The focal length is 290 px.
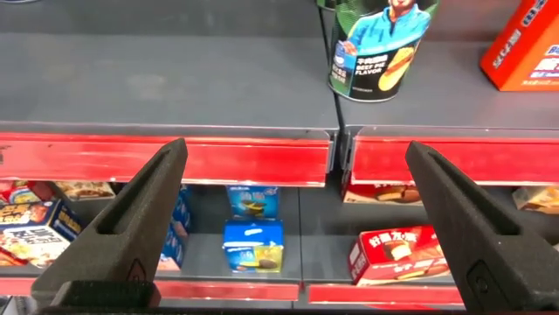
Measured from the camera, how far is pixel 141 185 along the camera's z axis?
9.2cm

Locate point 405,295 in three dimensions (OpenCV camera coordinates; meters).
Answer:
(0.236, 0.256, 0.525)

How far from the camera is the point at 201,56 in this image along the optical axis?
0.287 meters

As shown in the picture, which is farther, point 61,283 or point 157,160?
point 157,160

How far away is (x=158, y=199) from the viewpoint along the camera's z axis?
0.091m

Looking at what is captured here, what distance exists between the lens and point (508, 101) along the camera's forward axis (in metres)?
0.241

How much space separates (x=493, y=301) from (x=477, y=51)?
0.296 m

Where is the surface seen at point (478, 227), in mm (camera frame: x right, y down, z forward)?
(55, 19, 78)

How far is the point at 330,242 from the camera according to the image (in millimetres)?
575

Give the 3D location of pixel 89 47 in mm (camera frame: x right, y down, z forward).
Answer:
(-197, -114, 296)

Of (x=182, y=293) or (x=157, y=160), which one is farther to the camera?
(x=182, y=293)

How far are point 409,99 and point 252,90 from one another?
13.5cm

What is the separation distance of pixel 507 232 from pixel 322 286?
0.507 meters

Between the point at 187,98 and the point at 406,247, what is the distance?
1.377 feet

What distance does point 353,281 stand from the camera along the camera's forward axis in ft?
1.738

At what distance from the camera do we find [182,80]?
0.265 meters

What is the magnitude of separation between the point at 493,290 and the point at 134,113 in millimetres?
252

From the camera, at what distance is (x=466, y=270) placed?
0.273ft

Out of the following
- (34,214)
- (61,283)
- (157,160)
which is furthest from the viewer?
(34,214)

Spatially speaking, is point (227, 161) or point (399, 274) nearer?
point (227, 161)

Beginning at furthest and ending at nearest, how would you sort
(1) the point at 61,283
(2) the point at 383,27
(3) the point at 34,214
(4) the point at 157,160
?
(3) the point at 34,214 → (2) the point at 383,27 → (4) the point at 157,160 → (1) the point at 61,283

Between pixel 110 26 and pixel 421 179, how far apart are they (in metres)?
0.360

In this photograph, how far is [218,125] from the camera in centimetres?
22.9
